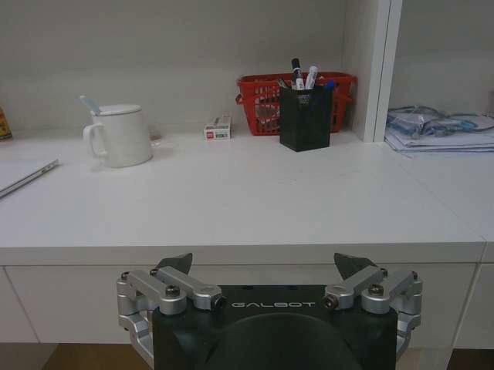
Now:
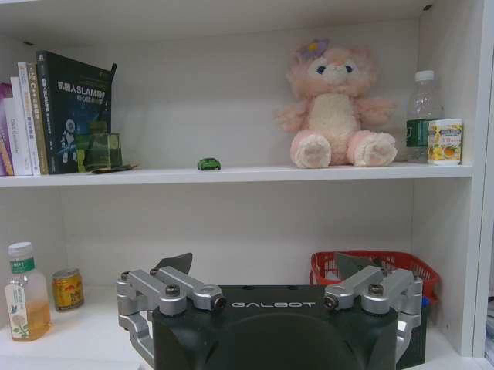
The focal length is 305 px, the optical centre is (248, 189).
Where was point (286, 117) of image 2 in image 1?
out of view
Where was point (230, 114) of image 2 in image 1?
out of view
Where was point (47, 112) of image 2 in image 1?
out of view
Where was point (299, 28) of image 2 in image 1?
out of view
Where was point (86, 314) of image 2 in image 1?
[14, 144]
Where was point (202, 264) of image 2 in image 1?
[134, 98]
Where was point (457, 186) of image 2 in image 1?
out of view
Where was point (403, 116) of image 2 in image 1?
out of view
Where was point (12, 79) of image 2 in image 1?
out of view
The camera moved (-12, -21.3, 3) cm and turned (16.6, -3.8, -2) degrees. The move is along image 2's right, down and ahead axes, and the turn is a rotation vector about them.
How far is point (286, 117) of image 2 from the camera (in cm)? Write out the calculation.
Same point in image 1: out of view, so can't triangulate
Depth by eye ≈ 62.2 cm
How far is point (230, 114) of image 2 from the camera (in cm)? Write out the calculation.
Same point in image 1: out of view, so can't triangulate
Depth by eye ≈ 76.5 cm
